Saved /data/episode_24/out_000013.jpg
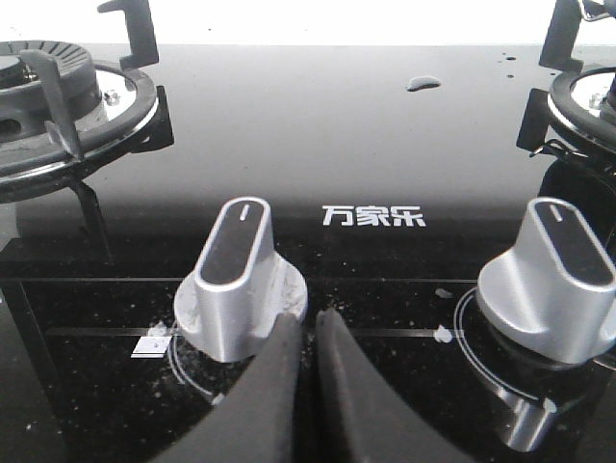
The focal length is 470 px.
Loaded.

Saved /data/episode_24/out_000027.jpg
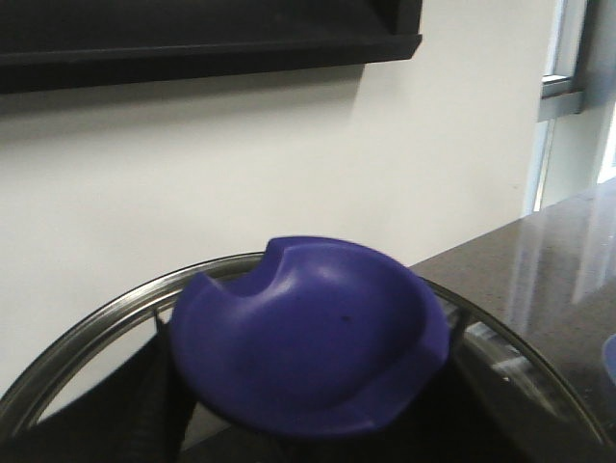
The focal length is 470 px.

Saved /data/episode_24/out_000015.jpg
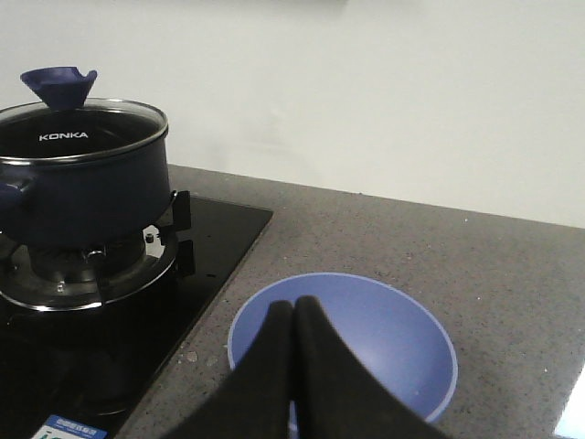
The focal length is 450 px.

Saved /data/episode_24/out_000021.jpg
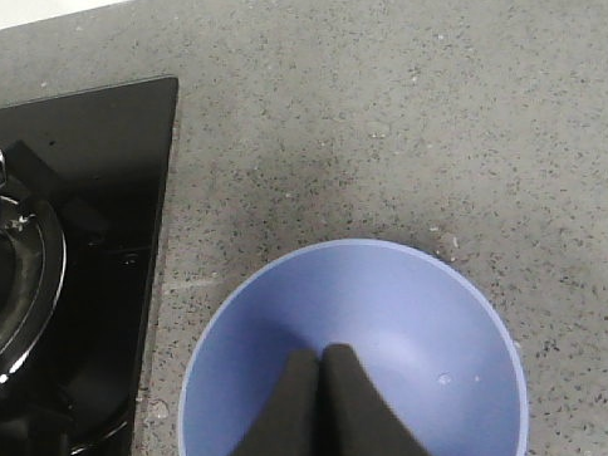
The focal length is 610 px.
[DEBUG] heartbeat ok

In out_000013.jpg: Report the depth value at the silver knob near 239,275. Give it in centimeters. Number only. 12.8
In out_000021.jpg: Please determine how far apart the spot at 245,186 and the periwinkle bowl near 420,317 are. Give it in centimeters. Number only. 16.7
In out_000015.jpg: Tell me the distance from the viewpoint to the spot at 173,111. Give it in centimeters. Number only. 69.4
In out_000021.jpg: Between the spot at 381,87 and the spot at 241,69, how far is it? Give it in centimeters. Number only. 11.4
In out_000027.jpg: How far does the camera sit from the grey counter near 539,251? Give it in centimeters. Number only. 71.8
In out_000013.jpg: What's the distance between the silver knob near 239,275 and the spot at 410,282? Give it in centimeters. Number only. 8.0
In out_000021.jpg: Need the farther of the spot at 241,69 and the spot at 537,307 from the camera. spot at 241,69
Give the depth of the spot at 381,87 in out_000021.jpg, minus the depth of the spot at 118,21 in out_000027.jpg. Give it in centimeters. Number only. 11.1
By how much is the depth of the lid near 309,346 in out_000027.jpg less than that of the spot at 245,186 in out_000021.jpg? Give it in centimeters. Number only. 31.7
